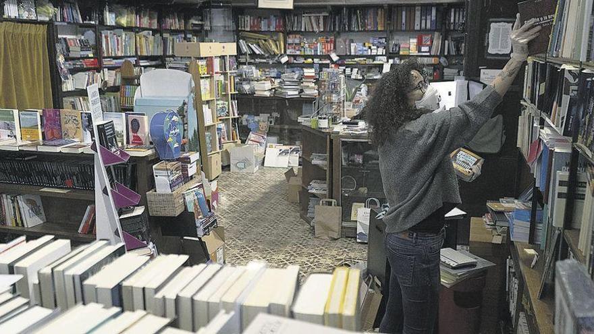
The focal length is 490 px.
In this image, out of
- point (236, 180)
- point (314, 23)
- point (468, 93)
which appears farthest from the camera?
point (314, 23)

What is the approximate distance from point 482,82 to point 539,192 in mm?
1829

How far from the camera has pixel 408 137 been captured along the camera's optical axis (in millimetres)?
2117

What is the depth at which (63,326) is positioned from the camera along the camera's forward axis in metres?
0.95

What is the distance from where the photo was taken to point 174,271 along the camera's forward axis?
1143 mm

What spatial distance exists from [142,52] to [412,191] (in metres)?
6.78

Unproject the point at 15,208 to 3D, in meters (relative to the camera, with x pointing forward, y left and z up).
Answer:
(3.86, 2.21, -0.33)

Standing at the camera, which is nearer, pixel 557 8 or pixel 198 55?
pixel 557 8

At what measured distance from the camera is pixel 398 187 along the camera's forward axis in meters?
2.20

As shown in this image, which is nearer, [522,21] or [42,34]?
[522,21]

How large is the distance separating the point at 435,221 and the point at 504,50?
2.53 meters

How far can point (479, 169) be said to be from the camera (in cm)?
334

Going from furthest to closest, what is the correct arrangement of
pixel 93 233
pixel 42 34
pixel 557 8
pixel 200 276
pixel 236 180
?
pixel 236 180 > pixel 42 34 > pixel 93 233 > pixel 557 8 > pixel 200 276

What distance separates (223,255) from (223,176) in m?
3.25

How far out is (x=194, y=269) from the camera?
116 cm

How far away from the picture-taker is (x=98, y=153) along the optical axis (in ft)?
10.1

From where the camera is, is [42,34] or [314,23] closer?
[42,34]

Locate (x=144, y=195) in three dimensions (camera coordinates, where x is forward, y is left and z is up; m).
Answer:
(3.51, 1.09, -0.20)

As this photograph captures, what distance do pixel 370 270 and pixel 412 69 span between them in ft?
6.08

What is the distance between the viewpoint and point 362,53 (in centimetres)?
886

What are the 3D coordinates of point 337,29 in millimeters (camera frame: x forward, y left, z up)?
(8891, -727, 2492)

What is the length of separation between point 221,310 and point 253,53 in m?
8.65

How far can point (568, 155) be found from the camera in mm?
2006
